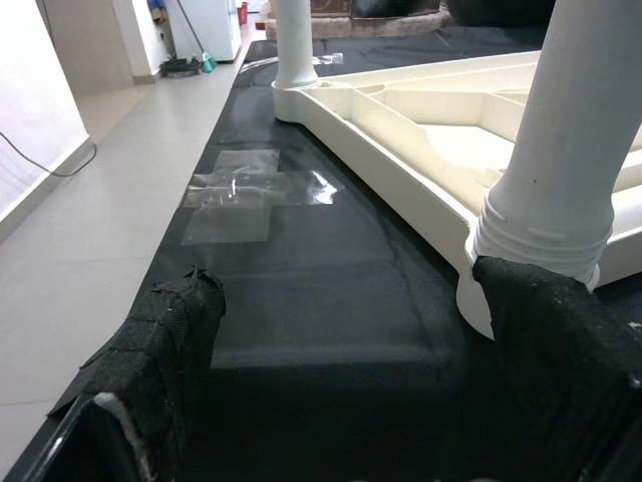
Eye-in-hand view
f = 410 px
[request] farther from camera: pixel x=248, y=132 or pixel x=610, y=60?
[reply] pixel x=248, y=132
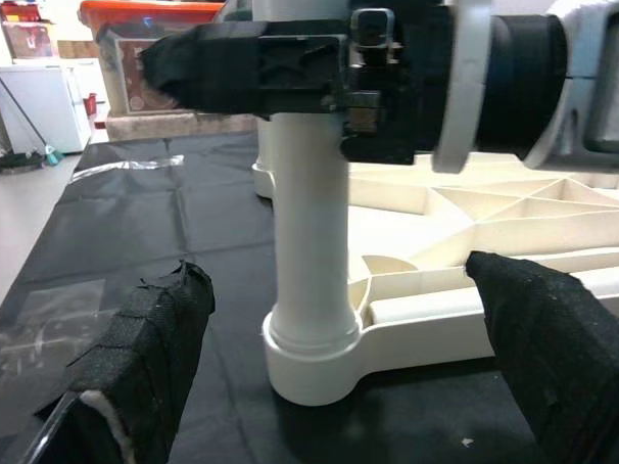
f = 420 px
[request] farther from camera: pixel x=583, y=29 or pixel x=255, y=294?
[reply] pixel x=255, y=294
